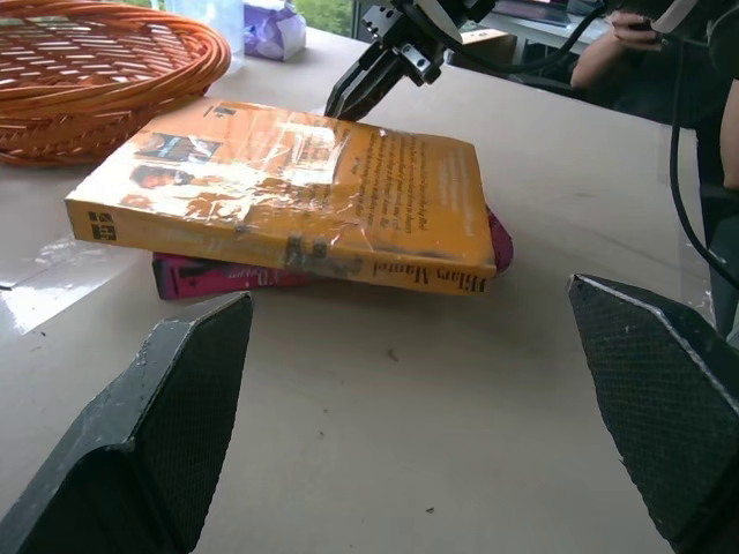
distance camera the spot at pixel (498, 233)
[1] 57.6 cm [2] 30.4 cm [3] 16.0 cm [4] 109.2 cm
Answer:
[2]
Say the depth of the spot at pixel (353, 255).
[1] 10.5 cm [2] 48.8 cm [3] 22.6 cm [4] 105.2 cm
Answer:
[3]
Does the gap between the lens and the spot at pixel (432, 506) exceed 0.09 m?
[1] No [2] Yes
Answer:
[2]
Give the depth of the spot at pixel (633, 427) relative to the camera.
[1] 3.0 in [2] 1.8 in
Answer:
[1]
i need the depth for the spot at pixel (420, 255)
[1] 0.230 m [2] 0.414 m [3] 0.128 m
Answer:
[1]
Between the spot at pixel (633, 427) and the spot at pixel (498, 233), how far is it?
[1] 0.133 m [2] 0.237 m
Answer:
[2]
